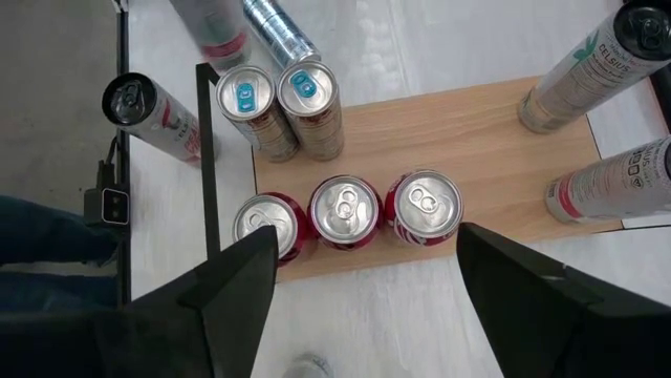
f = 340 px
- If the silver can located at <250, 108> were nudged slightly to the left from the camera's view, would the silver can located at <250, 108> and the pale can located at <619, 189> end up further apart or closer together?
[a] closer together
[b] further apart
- b
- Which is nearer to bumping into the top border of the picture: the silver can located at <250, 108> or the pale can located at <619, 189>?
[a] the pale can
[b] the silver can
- b
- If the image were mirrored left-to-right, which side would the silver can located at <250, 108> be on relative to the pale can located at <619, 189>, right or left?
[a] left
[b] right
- b
